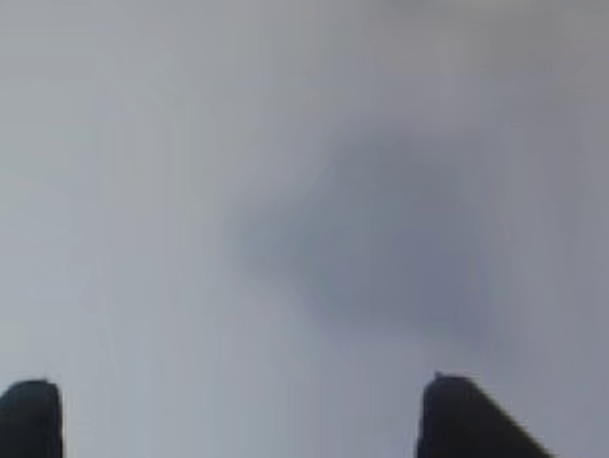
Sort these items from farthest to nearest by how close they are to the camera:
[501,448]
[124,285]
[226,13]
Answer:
1. [226,13]
2. [124,285]
3. [501,448]

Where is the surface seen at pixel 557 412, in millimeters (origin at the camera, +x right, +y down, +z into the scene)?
(78, 57, 321)

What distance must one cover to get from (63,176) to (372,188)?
0.100 meters

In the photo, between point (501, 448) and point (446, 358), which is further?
point (446, 358)

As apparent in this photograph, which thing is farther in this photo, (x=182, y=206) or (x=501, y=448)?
(x=182, y=206)

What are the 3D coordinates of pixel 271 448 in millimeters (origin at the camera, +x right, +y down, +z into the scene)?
(-10, 66, 304)

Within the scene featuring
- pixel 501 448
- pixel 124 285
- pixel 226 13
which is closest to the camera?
pixel 501 448

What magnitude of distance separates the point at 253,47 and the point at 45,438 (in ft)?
0.787

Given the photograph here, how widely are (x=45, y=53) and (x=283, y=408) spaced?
0.137 meters

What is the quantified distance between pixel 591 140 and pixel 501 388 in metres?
0.090

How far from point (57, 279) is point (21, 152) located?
43 millimetres

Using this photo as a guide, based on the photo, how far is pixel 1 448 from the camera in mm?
97

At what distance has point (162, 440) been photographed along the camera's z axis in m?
0.299

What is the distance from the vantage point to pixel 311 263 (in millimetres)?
317

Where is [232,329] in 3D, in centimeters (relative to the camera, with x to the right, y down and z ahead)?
(-2.2, 3.1, 30.9)

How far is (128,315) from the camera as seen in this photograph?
0.999 ft

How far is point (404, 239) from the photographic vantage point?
32.4 centimetres

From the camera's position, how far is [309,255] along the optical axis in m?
0.318

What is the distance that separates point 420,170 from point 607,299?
0.237ft

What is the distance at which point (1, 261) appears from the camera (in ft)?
0.990

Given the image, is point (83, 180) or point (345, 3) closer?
point (83, 180)

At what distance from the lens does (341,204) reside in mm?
323

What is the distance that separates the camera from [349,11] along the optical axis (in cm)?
33.8
